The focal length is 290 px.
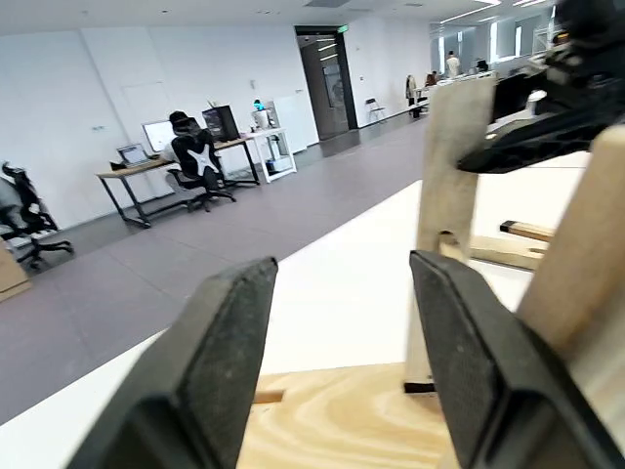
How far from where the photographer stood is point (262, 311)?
0.281ft

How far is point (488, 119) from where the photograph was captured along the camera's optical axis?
0.18m

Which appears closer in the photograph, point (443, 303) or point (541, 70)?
point (443, 303)

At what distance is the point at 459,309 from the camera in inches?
2.56

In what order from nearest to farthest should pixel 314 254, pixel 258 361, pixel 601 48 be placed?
pixel 258 361, pixel 601 48, pixel 314 254

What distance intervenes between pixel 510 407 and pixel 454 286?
1.03 inches

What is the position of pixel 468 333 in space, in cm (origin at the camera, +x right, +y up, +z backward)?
(2.8, -1.7, -6.1)

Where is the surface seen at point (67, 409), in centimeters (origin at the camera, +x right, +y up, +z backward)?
(-29.7, -18.1, -33.2)

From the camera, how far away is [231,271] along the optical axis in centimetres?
7.7

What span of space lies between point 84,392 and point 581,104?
0.54m

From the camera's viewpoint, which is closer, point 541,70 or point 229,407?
point 229,407

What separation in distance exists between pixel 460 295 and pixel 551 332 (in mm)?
20

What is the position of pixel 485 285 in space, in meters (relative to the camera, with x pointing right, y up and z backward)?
(0.036, -0.008, -0.070)

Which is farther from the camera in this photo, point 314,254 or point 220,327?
point 314,254

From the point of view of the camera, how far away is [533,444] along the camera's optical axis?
5.0 centimetres

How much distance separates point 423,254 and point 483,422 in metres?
0.04

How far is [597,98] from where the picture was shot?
0.17 metres

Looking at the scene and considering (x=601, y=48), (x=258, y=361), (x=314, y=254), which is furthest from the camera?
(x=314, y=254)

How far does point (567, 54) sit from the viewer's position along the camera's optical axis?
0.18m

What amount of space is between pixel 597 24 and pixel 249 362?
262mm

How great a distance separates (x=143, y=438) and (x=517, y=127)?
0.23m

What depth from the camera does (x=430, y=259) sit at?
0.08 metres

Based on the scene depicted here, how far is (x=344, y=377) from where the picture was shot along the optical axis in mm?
281
